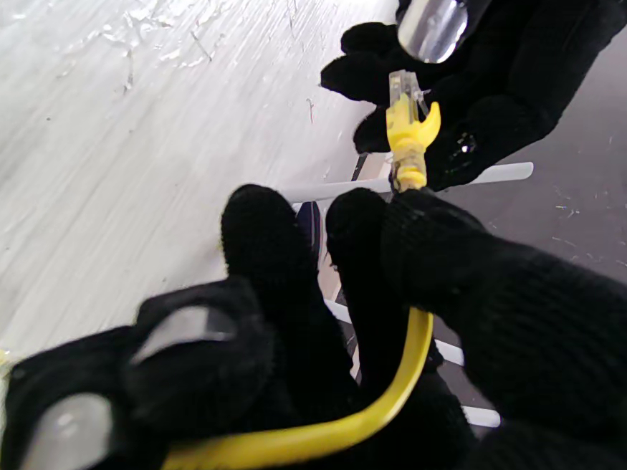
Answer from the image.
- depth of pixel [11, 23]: 6 in.
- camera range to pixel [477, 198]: 23 in.
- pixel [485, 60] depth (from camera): 6 in.
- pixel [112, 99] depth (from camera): 7 in.
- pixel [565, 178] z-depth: 22 in.
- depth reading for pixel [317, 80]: 16 in.
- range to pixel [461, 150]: 5 in.
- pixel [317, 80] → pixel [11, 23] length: 12 in.
